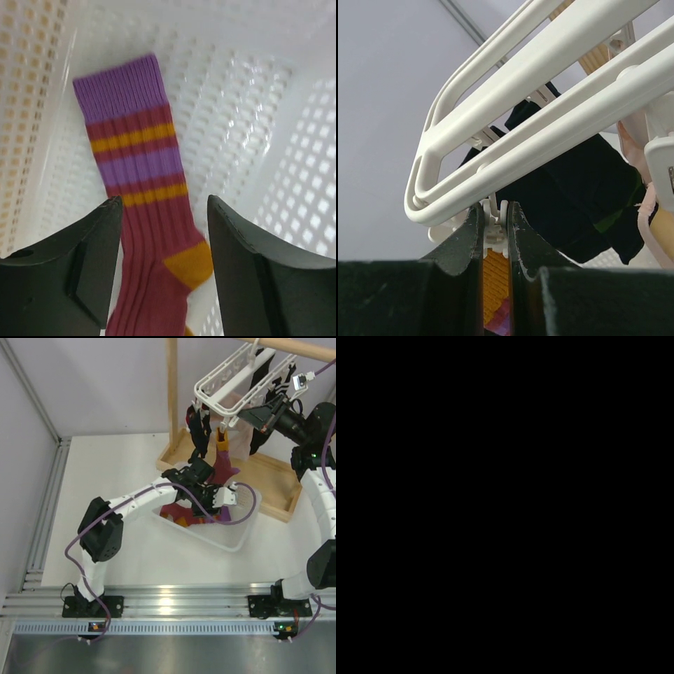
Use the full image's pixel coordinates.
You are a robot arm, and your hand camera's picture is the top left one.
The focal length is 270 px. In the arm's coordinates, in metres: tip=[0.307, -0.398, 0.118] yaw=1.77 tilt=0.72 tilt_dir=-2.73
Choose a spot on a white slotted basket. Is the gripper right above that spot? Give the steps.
White slotted basket: pixel (298, 132)
Spot straight below the gripper: (184, 174)
Gap right in the image ≈ 0.086 m
Gap up in the image ≈ 0.035 m
Image right, in the arm's axes = (cos(yaw), sin(yaw)) = (cos(1.77), sin(1.77)) = (-0.198, 0.980)
Image up, in the arm's axes = (-sin(yaw), cos(yaw)) = (-0.980, -0.198)
Move = gap right × image right + gap up × image up = 0.086 × (-0.198, 0.980) + 0.035 × (-0.980, -0.198) = (-0.051, 0.077) m
Target = tip + move = (0.307, -0.398) + (-0.051, 0.077) = (0.256, -0.321) m
Distance to move = √((-0.051)² + 0.077²) = 0.092 m
Lined up (within 0.02 m)? 0.092 ≥ 0.02, so no
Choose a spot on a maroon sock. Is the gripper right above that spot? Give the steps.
Maroon sock: pixel (144, 232)
Spot straight below the gripper: (184, 174)
Gap right in the image ≈ -0.035 m
Gap up in the image ≈ -0.053 m
Image right, in the arm's axes = (cos(yaw), sin(yaw)) = (cos(1.77), sin(1.77)) = (-0.198, 0.980)
Image up, in the arm's axes = (-sin(yaw), cos(yaw)) = (-0.980, -0.198)
Move = gap right × image right + gap up × image up = -0.035 × (-0.198, 0.980) + (-0.053) × (-0.980, -0.198) = (0.059, -0.024) m
Target = tip + move = (0.307, -0.398) + (0.059, -0.024) = (0.366, -0.422) m
Distance to move = √(0.059² + (-0.024)²) = 0.064 m
Lined up (within 0.02 m)? 0.064 ≥ 0.02, so no
